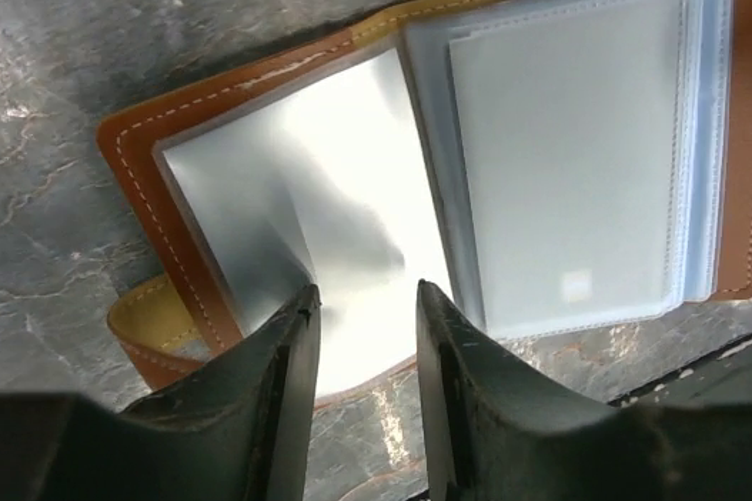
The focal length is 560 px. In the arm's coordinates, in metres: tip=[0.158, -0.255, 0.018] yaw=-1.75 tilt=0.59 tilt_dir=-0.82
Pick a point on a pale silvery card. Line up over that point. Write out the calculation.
Pale silvery card: at (564, 154)
Spot straight below the gripper: (361, 297)
Offset right in the picture ≈ 0.047 m
Offset up in the picture ≈ 0.040 m
Picture right, in the arm's axes = (cos(yaw), sin(yaw)) = (cos(-1.75), sin(-1.75)) = (-0.178, -0.984)
Picture up, in the arm's axes = (-sin(yaw), cos(yaw)) = (0.984, -0.178)
Move = offset right × picture right + offset up × picture up = 0.047 × (-0.178, -0.984) + 0.040 × (0.984, -0.178) = (0.031, -0.053) m
New position = tip + move = (0.158, -0.255) + (0.031, -0.053) = (0.189, -0.308) m
Length of the move = √(0.031² + (-0.053)²) = 0.061 m
Lined up already (within 0.02 m)? 0.061 ≥ 0.02, so no
